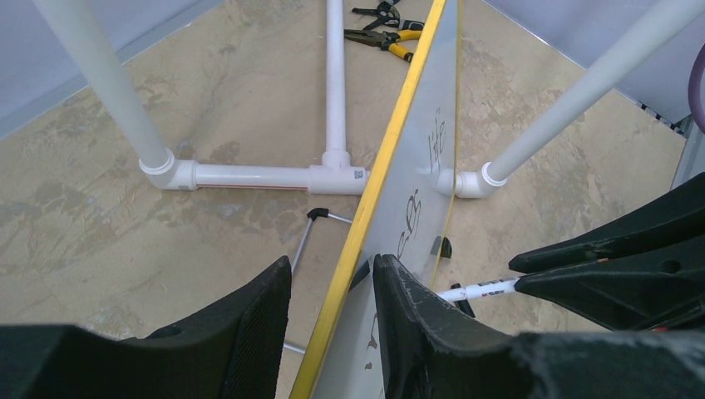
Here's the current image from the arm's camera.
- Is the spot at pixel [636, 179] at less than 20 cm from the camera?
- No.
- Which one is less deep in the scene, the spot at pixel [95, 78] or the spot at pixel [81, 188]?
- The spot at pixel [95, 78].
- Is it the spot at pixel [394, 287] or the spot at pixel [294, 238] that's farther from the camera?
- The spot at pixel [294, 238].
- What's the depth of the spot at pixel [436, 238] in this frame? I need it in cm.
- 32.9 cm.
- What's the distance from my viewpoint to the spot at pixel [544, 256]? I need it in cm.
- 23.5 cm.
